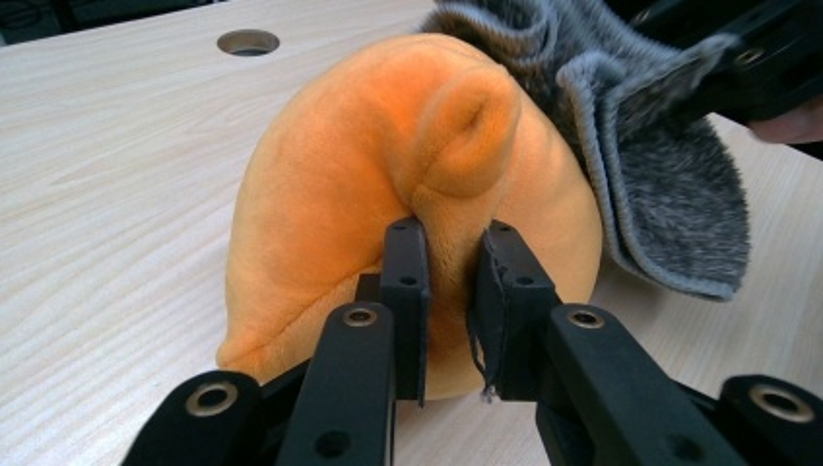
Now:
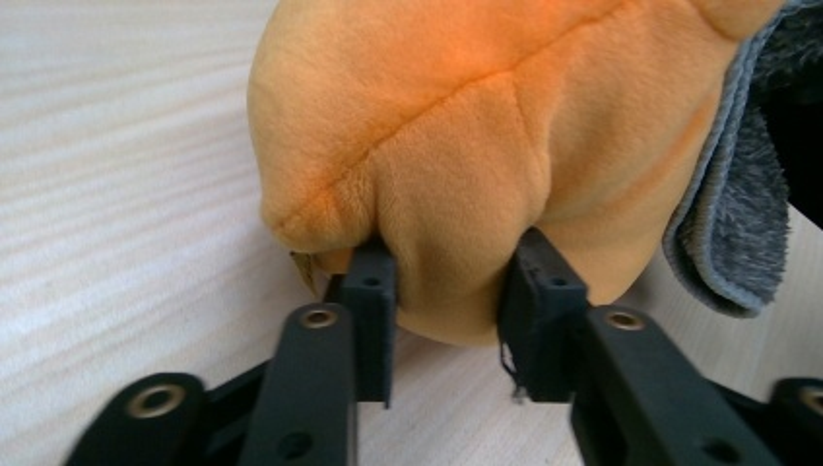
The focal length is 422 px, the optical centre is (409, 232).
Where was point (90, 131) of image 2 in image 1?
[170, 265]
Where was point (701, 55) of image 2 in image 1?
moved
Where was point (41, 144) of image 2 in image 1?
[141, 283]
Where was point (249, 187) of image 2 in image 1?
hidden
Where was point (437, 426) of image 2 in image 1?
[458, 450]
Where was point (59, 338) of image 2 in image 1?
hidden
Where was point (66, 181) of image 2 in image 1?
[160, 307]
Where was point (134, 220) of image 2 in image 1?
[208, 326]
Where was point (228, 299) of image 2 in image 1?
hidden
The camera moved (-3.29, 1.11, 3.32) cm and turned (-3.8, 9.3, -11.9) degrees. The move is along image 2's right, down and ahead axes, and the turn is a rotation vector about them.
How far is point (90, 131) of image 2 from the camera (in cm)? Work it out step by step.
Match in image 1: (170, 265)
Lens distortion: small
Without the rotation = (170, 265) rotated by (3.8, -9.3, 11.9) degrees = (71, 176)
Disparity in y = 176 - 131 = 45 px
Pixels from centre = 176 - 232 = -56 px
Depth = (focal length × move down - pixels from centre × move ahead) / disparity = (422 × 1.11 - (-56) × 3.32) / 45 = (468.42 - (-185.92)) / 45 = 654.34 / 45 = 14.5 cm
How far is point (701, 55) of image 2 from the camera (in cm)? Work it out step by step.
Match in image 1: it moved, so can't triangulate
Estimated depth ≈ 8.8 cm
